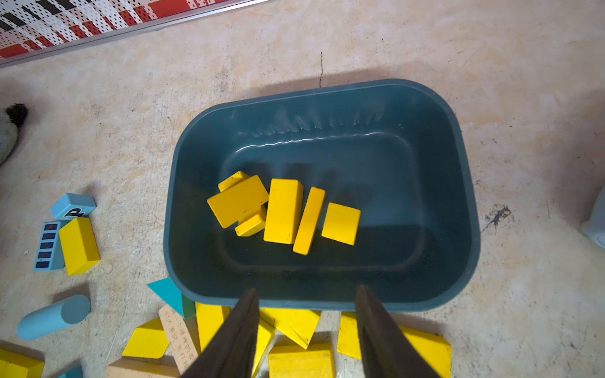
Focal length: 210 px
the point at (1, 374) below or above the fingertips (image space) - below
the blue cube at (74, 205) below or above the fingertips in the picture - above
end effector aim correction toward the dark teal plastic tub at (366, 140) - right by 2.6 inches, up by 1.0 inches
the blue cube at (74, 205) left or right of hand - left
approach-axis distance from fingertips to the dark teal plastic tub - 6.6 inches
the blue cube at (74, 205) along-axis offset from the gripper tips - 6.4 inches
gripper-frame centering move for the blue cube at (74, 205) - left by 11.4 inches, down by 2.0 inches
